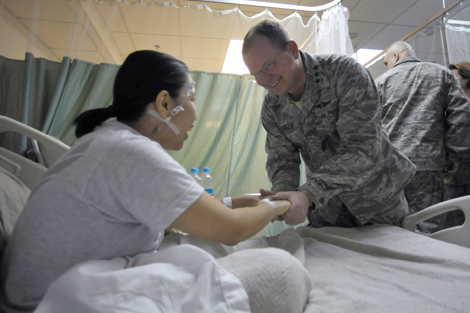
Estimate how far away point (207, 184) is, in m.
2.449
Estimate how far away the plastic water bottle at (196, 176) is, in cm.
225.0
